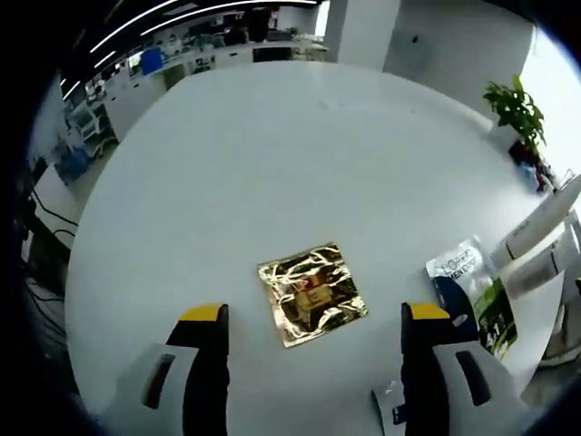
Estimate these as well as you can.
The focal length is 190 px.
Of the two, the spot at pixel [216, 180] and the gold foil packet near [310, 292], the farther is the spot at pixel [216, 180].
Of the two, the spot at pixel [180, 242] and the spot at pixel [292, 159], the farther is the spot at pixel [292, 159].
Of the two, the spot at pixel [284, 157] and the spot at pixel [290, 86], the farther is the spot at pixel [290, 86].
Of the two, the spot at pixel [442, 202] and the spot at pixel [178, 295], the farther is the spot at pixel [442, 202].
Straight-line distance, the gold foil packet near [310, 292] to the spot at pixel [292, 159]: 14.6 centimeters.
